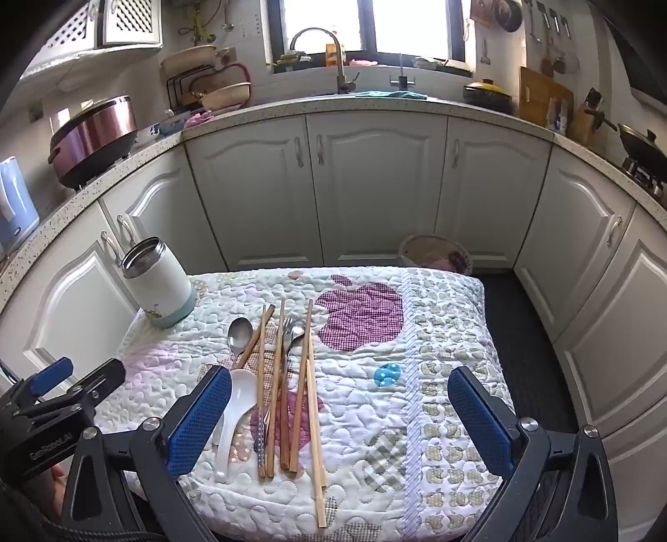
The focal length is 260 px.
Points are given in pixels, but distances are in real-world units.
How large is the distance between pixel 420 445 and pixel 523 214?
1.061m

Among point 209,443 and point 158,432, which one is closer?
point 158,432

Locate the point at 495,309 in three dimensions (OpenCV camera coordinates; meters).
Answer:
(0.668, 0.055, 0.932)

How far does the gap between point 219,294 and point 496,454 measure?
17.25 inches

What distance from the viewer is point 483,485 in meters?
0.184

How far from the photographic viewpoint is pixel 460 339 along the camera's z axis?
315mm

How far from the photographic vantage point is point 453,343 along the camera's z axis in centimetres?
31.3

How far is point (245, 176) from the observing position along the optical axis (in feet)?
2.676

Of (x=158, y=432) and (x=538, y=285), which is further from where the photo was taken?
(x=538, y=285)

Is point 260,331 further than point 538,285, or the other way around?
point 538,285

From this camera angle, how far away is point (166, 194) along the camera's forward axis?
0.659 meters

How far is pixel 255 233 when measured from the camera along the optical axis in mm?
1005

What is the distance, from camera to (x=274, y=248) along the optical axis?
1063 millimetres

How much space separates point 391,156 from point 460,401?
84.2 centimetres

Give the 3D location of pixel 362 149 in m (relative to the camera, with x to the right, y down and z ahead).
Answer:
(0.086, -0.479, 0.742)

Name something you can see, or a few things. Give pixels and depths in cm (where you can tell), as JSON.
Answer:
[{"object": "open white steel-rimmed jar", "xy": [161, 284], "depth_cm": 32.9}, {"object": "white plastic spoon", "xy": [238, 400], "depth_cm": 27.9}, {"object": "cooker", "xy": [94, 134]}, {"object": "metal spoon", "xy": [240, 334], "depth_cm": 34.6}, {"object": "basket", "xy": [436, 252], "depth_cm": 94.4}, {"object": "quilted cloth", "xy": [450, 334], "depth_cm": 32.3}]

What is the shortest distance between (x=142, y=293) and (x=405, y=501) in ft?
1.448

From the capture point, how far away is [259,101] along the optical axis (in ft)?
3.341
